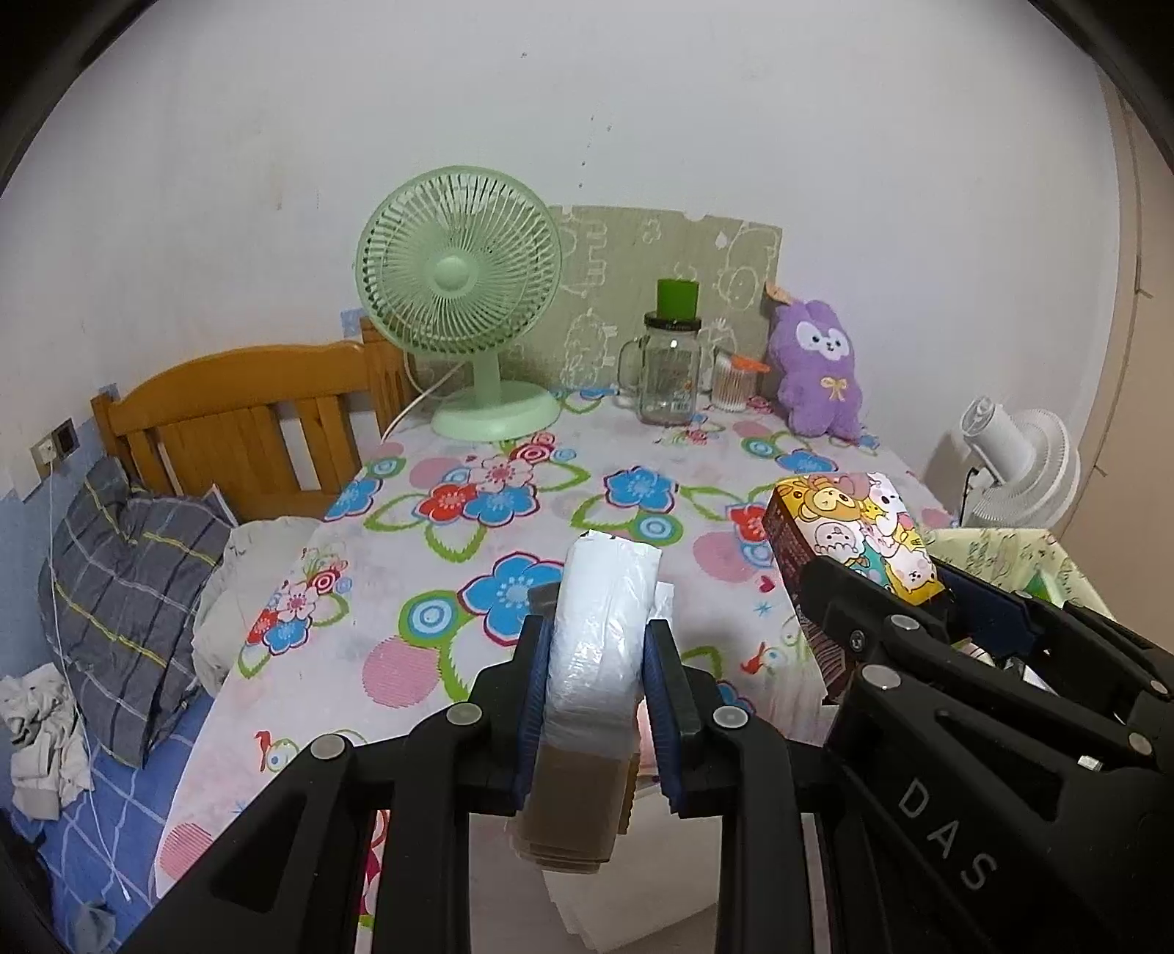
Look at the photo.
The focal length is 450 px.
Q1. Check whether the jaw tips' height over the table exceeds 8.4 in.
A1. No

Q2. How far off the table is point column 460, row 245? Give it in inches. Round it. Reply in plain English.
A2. It's 9 in up.

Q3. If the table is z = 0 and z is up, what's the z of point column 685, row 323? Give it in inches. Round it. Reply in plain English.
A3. Its height is 5 in.

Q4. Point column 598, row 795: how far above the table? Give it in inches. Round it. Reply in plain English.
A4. It's 5 in up.

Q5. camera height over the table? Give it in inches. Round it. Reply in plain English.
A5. The camera is at 10 in.

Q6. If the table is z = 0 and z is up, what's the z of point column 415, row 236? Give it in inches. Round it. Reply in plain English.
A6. Its height is 10 in.

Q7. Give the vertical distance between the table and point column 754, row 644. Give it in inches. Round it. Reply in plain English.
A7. It's 0 in up.

